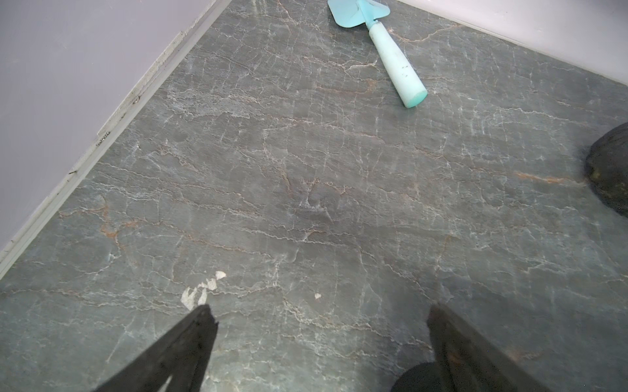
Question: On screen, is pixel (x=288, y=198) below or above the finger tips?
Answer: Above.

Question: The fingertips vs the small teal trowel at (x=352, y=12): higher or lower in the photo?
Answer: Lower.

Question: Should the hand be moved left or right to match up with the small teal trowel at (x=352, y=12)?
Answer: right

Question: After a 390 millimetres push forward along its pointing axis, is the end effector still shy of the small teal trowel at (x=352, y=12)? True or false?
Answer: False.

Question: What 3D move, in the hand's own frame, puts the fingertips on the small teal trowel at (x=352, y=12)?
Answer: Right 44 millimetres, up 152 millimetres, forward 277 millimetres.

